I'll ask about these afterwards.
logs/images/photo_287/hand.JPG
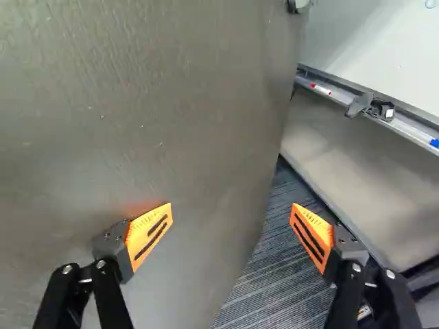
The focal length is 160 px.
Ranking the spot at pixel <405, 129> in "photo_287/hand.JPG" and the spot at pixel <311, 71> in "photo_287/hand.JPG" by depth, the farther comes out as the spot at pixel <311, 71> in "photo_287/hand.JPG".
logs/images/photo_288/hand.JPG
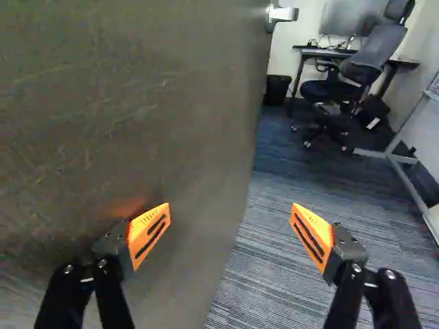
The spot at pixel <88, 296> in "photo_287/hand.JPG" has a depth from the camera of 106 mm.
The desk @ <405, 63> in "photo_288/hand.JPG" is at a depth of 1691 mm.
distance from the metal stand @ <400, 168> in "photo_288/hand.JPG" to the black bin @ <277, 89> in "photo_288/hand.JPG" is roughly 1801 mm
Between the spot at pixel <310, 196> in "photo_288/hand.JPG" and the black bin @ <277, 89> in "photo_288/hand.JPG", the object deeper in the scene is the black bin @ <277, 89> in "photo_288/hand.JPG".
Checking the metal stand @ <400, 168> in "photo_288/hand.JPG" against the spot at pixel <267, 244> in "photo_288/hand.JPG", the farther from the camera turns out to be the metal stand @ <400, 168> in "photo_288/hand.JPG".
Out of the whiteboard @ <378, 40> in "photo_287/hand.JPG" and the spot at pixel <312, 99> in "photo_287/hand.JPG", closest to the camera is the whiteboard @ <378, 40> in "photo_287/hand.JPG".
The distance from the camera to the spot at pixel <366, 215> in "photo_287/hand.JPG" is 836 mm.
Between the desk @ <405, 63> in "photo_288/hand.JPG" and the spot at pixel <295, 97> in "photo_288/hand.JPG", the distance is 1255 mm.
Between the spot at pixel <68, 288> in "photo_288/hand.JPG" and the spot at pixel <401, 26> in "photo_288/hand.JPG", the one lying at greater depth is the spot at pixel <401, 26> in "photo_288/hand.JPG".
